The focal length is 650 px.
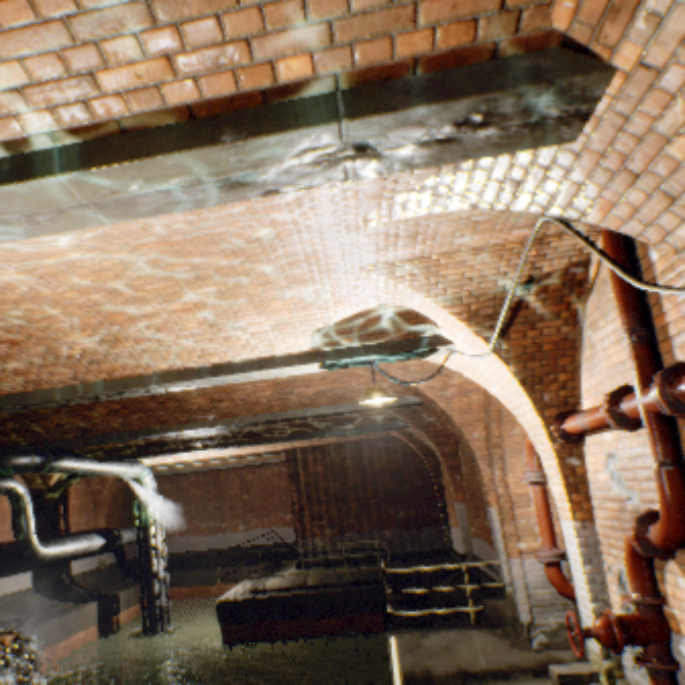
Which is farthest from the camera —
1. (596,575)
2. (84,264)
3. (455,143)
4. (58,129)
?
(596,575)

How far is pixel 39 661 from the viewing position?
16941 mm

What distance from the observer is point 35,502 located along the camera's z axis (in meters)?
22.0

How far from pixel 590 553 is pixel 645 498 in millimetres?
1593

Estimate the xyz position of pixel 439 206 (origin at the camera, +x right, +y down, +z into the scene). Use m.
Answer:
(0.61, -0.89, 4.49)

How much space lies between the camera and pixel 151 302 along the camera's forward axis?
6.08 metres

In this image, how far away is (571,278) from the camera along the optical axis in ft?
21.3

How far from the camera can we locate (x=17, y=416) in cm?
1117

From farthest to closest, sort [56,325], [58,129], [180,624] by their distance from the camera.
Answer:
[180,624]
[56,325]
[58,129]

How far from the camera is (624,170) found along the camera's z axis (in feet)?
10.7

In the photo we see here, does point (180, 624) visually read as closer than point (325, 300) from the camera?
No

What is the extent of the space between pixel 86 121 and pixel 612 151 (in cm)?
235

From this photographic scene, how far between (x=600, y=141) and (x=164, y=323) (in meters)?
4.59

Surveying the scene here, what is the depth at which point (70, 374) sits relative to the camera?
7.40m

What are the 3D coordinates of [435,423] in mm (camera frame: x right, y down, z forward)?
(2183, 2029, 16591)

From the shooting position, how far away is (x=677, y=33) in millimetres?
2449

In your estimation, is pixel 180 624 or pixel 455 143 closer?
pixel 455 143

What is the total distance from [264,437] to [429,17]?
15.5 m

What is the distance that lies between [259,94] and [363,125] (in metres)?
0.45

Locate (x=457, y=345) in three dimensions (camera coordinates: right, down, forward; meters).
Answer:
(1.24, 0.05, 7.63)

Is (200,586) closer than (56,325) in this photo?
No

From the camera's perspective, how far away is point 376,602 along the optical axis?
61.9 ft

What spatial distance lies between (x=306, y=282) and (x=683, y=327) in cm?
300
